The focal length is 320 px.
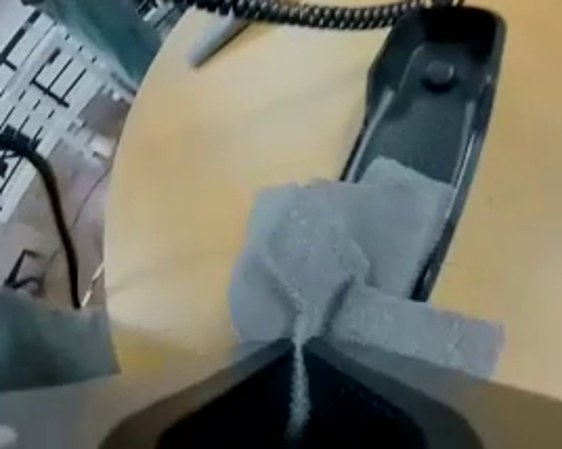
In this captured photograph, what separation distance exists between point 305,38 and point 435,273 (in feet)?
0.722

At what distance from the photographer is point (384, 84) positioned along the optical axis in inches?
6.24

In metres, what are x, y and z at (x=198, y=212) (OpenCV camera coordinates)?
(-0.060, -0.008, 0.227)

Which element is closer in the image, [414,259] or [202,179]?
[414,259]

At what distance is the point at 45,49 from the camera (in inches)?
64.55

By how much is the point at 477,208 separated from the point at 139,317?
0.225 m

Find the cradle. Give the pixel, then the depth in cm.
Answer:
(441, 99), 14.5 cm

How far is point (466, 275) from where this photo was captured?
0.411ft

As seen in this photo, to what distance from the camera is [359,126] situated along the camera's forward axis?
182 millimetres

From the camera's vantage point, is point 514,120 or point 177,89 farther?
point 177,89

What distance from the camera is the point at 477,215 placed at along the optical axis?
13.0cm

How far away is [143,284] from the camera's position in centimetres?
23.0

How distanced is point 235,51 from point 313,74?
4.60 inches

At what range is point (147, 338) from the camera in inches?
8.15

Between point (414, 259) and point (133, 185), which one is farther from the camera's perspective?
point (133, 185)

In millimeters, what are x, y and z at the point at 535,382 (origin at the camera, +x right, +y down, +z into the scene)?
(98, 66, 97)

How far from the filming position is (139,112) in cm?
34.9

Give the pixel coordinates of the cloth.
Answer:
(332, 269)

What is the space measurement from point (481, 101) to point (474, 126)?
16 mm
